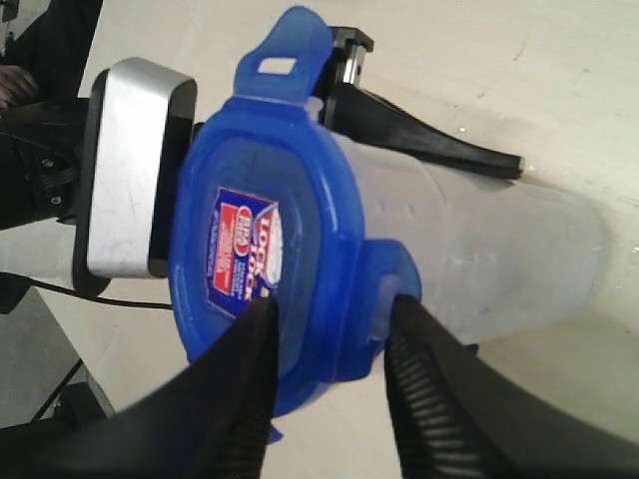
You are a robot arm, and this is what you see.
Q: Is the surface at (230, 216) more distant from the camera than 20 cm? Return a boolean.
A: False
Q: Depth estimate for the surface at (561, 326), please. Measure in centimetres. No need to be exact. Leave out the unit.
A: 22
Q: Which is the closer of the two, the surface at (242, 410) or the blue lid at pixel (260, 249)?
A: surface at (242, 410)
